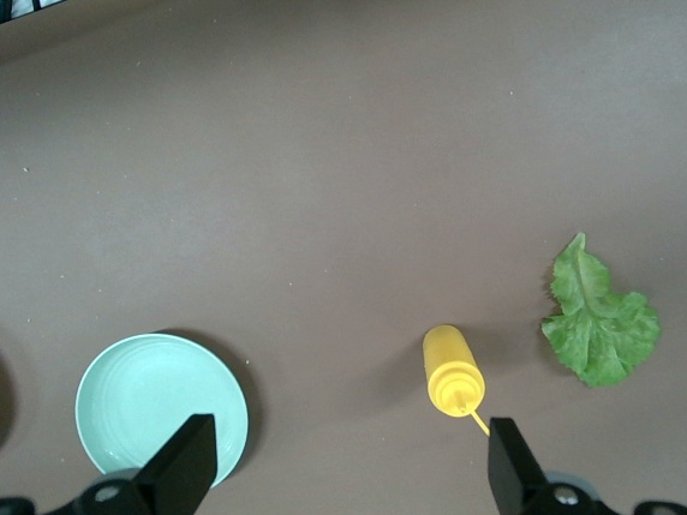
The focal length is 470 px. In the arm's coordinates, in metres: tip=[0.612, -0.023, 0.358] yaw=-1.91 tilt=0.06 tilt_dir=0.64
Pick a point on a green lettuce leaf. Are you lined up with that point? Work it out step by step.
Green lettuce leaf: pixel (604, 334)
Where the gripper would land: (390, 285)
Gap right in the picture: about 0.236 m
Gap up in the picture: about -0.055 m
Picture right, in the arm's axes = (cos(yaw), sin(yaw)) = (cos(-1.91), sin(-1.91)) = (-0.333, -0.943)
Picture up, in the arm's axes = (-sin(yaw), cos(yaw)) = (0.943, -0.333)
Move = gap right * picture right + gap up * picture up = 0.236 * (-0.333, -0.943) + (-0.055) * (0.943, -0.333) = (-0.130, -0.204) m
New position = tip + move = (0.612, -0.023) + (-0.130, -0.204) = (0.482, -0.227) m
Length of the move = sqrt((-0.130)^2 + (-0.204)^2) = 0.242 m
Lined up (within 0.02 m)? 0.242 >= 0.02, so no
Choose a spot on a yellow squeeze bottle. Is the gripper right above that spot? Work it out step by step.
Yellow squeeze bottle: pixel (454, 379)
Where the gripper would land: (390, 285)
Gap right in the picture: about 0.057 m
Gap up in the picture: about -0.058 m
Picture right, in the arm's axes = (cos(yaw), sin(yaw)) = (cos(-1.91), sin(-1.91)) = (-0.333, -0.943)
Picture up, in the arm's axes = (-sin(yaw), cos(yaw)) = (0.943, -0.333)
Move = gap right * picture right + gap up * picture up = 0.057 * (-0.333, -0.943) + (-0.058) * (0.943, -0.333) = (-0.074, -0.034) m
New position = tip + move = (0.612, -0.023) + (-0.074, -0.034) = (0.538, -0.057) m
Length of the move = sqrt((-0.074)^2 + (-0.034)^2) = 0.081 m
Lined up (within 0.02 m)? 0.081 >= 0.02, so no
